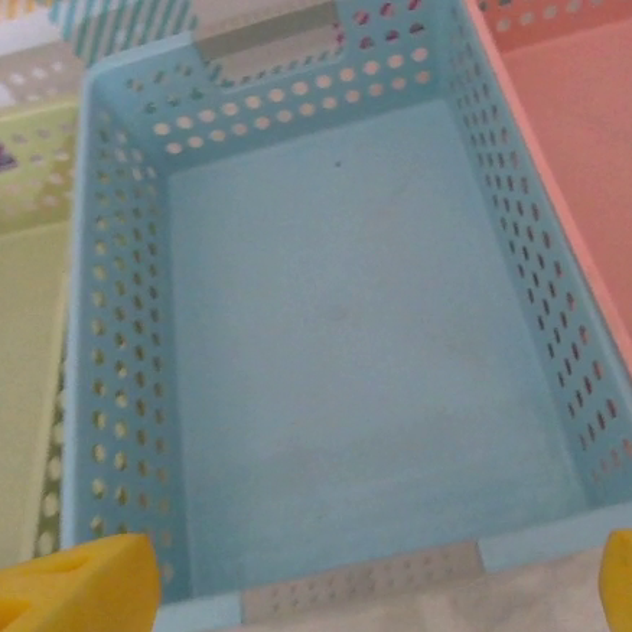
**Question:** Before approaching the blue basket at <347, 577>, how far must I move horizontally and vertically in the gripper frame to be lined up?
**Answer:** left 0.3 in, down 2.9 in

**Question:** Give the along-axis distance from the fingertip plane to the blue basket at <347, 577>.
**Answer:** approximately 2.4 in

